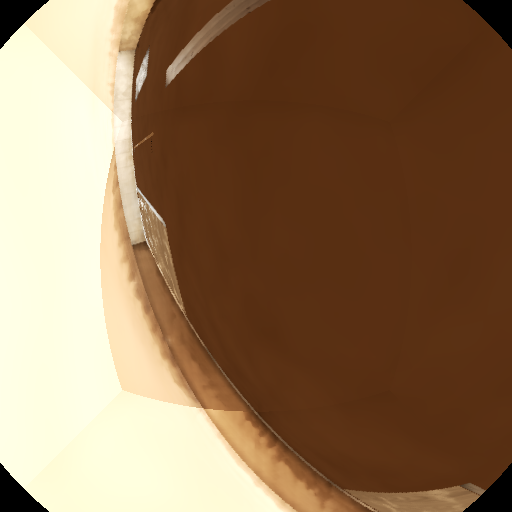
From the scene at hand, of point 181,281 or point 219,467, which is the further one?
point 181,281

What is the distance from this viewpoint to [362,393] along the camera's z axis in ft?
0.864

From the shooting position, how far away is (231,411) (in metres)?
0.947

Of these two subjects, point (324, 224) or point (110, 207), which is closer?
point (324, 224)

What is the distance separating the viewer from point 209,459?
0.107m

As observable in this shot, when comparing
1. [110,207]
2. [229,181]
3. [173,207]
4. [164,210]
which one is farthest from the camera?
[164,210]

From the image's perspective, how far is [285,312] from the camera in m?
0.384

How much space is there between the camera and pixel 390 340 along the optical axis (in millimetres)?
207

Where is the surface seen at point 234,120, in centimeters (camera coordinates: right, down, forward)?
(-4.2, -26.5, 32.3)

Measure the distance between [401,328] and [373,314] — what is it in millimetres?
45

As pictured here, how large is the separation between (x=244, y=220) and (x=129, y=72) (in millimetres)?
3117

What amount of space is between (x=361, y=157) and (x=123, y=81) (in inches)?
125.81

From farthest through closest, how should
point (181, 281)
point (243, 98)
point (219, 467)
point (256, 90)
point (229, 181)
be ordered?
point (181, 281) > point (229, 181) > point (243, 98) > point (256, 90) > point (219, 467)

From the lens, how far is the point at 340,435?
343 mm

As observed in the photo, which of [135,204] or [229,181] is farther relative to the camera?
[135,204]

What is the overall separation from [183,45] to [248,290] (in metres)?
0.857

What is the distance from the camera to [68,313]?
1.59 inches

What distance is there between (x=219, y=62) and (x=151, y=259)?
2502 mm

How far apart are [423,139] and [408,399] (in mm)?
350

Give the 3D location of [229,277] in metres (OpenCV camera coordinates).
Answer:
(-0.074, 0.060, 0.550)

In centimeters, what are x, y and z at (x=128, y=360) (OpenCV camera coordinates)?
(-7.5, 6.2, 8.9)

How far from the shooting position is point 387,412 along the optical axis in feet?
0.719

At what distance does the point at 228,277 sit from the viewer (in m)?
0.555
